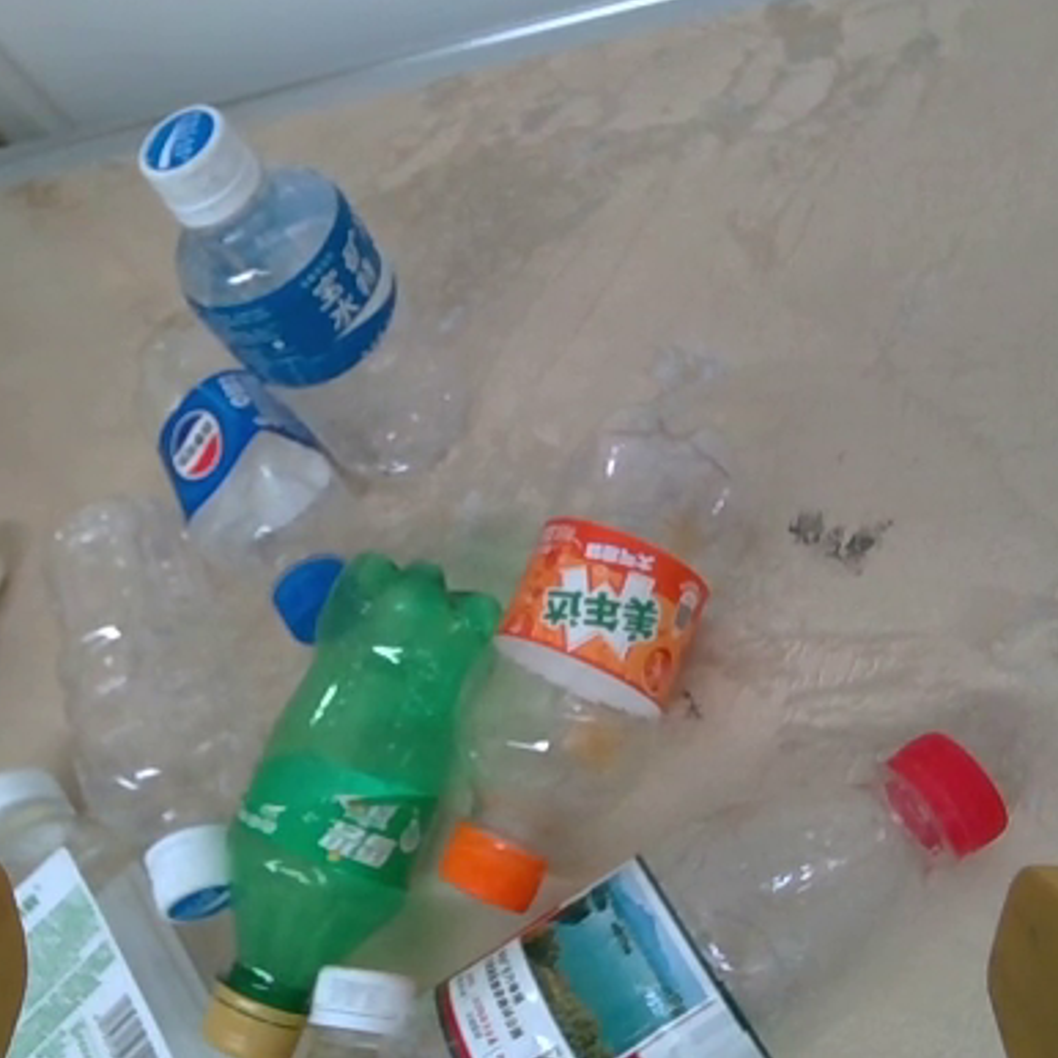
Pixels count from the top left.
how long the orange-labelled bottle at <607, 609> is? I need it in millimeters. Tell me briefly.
156 mm.
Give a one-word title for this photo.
Bottles
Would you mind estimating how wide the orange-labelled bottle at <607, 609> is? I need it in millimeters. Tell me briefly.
Just about 57 mm.
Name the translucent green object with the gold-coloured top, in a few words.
a green plastic bottle
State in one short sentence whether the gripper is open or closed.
The gripper is open.
